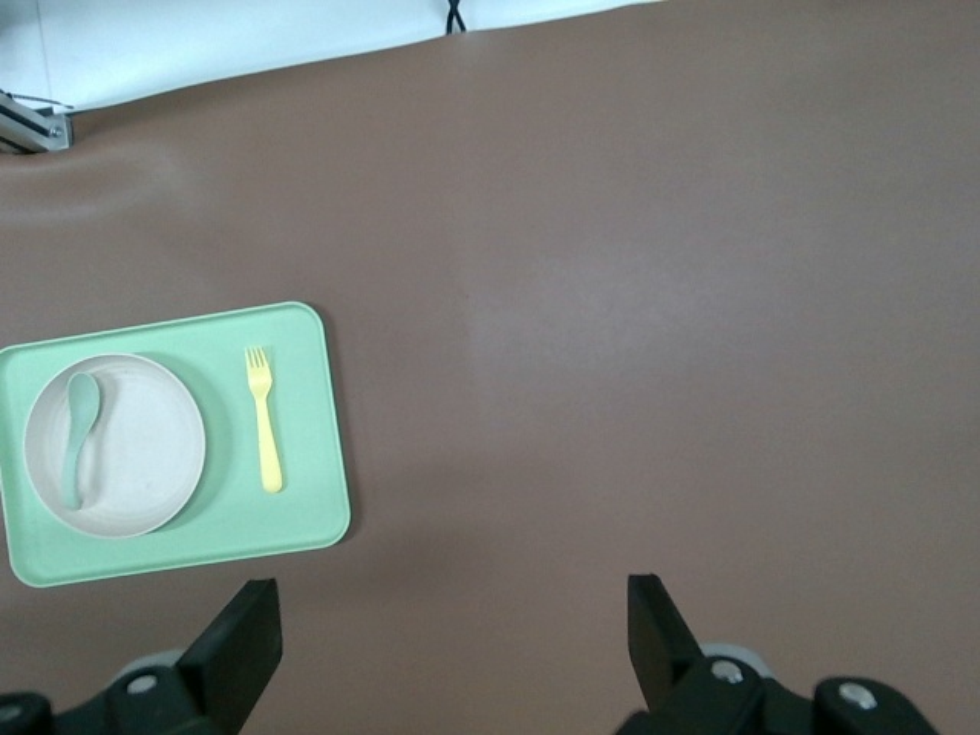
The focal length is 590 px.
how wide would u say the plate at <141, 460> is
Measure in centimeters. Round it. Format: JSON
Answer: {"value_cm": 20}
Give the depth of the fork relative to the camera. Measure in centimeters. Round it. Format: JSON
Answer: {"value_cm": 64}
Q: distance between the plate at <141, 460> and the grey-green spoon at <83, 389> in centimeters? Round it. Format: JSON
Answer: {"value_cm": 10}
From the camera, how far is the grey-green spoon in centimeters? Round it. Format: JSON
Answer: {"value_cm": 64}
